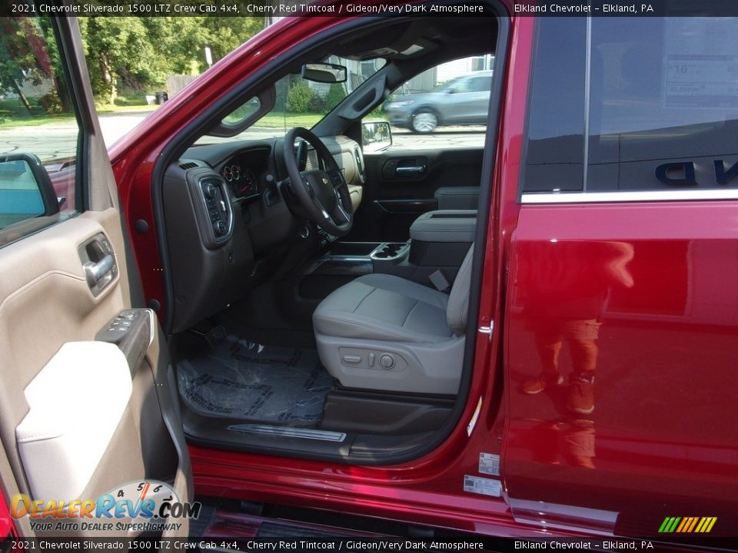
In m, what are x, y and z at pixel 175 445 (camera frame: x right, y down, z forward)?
(-0.49, 0.43, 1.44)

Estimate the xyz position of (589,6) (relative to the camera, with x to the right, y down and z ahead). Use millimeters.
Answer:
(477, -585, 1235)

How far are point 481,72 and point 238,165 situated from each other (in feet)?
3.61

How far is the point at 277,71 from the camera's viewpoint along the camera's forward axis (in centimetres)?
161

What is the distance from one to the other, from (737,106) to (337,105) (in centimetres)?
235

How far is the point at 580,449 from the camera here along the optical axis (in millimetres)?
1313

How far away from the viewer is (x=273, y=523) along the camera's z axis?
173 cm

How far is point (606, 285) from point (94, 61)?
9.59 metres

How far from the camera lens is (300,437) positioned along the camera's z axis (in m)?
1.83

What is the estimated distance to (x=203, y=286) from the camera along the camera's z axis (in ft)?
6.61

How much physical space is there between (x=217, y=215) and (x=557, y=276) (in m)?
1.28

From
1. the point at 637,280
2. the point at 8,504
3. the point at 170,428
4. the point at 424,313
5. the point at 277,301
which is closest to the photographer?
the point at 8,504

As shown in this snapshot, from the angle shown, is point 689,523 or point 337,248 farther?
point 337,248

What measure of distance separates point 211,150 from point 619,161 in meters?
1.59

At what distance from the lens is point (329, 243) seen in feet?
10.3

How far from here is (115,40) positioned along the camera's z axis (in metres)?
13.3

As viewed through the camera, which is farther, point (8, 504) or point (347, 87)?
point (347, 87)

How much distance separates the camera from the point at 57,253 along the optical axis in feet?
3.78

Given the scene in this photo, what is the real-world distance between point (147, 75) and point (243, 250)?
1352cm

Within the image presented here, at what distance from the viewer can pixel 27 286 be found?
40.7 inches

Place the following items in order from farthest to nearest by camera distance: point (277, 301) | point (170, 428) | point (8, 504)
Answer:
point (277, 301)
point (170, 428)
point (8, 504)

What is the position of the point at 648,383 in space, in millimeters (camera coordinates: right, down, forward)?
(592, 227, 1209)

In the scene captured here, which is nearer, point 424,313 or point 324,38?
point 324,38
